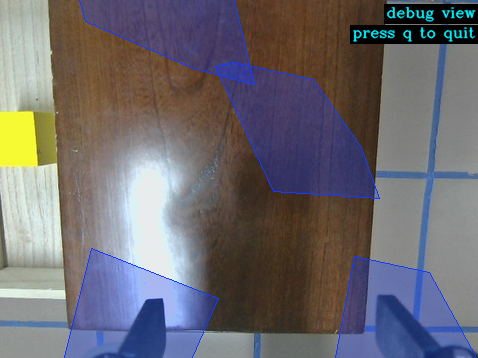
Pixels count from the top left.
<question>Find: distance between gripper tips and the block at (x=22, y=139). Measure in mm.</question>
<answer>277mm.</answer>
